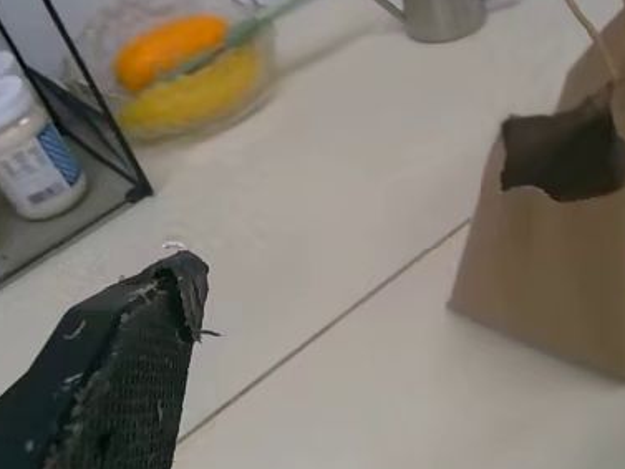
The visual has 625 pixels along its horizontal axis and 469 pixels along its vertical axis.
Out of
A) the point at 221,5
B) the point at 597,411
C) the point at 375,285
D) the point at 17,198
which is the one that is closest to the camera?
the point at 597,411

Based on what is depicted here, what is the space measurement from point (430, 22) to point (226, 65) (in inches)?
7.32

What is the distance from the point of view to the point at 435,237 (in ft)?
1.292

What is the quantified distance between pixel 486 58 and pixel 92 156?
0.347 metres

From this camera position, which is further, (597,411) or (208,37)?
(208,37)

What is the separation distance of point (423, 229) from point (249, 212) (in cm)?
13.0

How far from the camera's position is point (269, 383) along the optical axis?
34.7 centimetres

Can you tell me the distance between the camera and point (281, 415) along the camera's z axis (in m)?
0.330

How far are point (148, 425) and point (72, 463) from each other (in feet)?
0.060

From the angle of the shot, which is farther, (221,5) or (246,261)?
(221,5)

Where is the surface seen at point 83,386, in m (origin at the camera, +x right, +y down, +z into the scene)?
(-0.022, 0.015, 0.067)

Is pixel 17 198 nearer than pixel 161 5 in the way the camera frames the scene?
Yes

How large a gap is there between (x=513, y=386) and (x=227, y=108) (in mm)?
355

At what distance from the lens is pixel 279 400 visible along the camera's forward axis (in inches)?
13.26

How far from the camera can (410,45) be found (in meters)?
0.595

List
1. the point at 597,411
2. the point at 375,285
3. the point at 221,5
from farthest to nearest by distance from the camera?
the point at 221,5 → the point at 375,285 → the point at 597,411

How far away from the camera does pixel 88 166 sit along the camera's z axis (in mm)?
567

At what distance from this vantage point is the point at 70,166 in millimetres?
523

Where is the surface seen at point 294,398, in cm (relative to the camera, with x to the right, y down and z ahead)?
(-0.9, 8.4, 33.5)

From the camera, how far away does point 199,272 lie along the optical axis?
0.343 feet

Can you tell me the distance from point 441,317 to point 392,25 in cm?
38.5

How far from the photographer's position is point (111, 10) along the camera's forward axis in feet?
2.049

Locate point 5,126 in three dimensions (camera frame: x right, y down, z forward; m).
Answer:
(-0.216, -0.077, 0.478)
